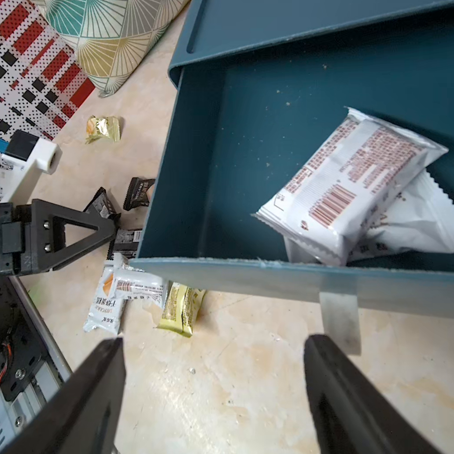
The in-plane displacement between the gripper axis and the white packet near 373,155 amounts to 8.1 cm to the right and 3.7 cm up.
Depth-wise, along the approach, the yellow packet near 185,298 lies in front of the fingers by 18.4 cm.
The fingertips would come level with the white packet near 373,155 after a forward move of 7.9 cm.
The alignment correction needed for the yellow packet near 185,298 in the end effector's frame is 2.9 cm to the left and 15.8 cm down.
